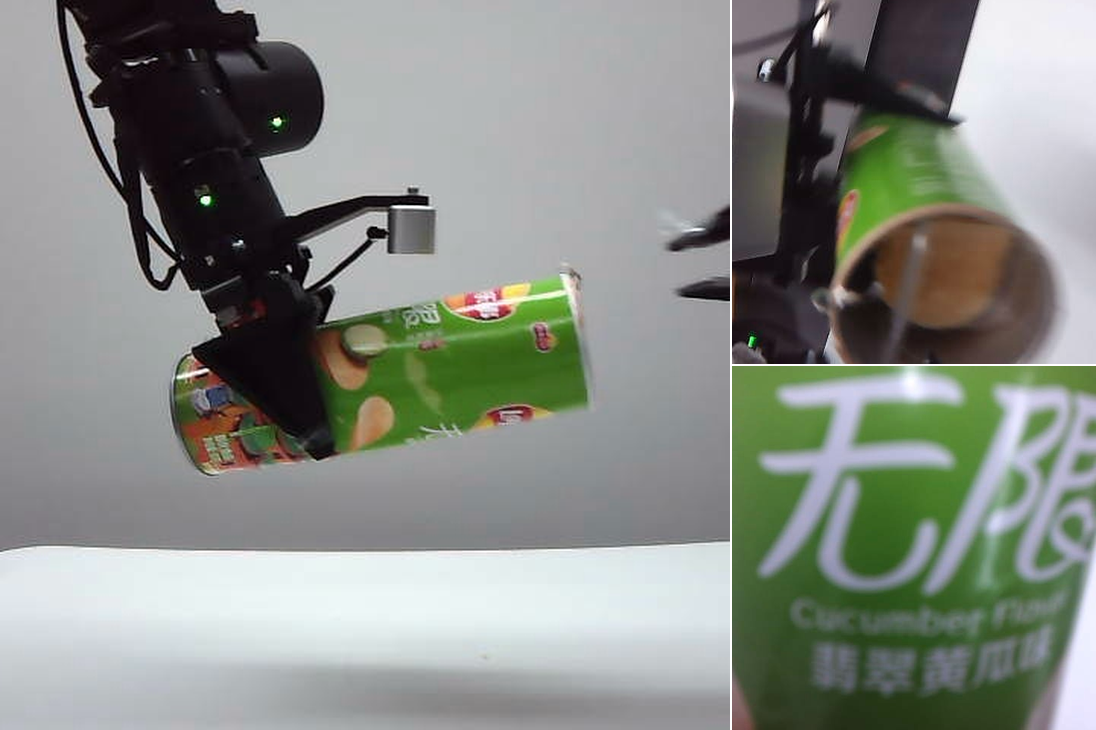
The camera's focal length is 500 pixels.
### is the chips near (x=958, y=280) left of the jaws
A. No
B. Yes
A. No

### Along the gripper's forward direction, how far do the fingertips have left to the tub near (x=940, y=306)?
A. 0.031 m
B. 0.057 m
B. 0.057 m

### Horizontal alignment with the tub near (x=940, y=306) requires moving which way, left or right?
A. left
B. right
B. right

### Along the viewing direction, how far away is the chips near (x=958, y=280)?
A. 0.166 m
B. 0.078 m
A. 0.166 m

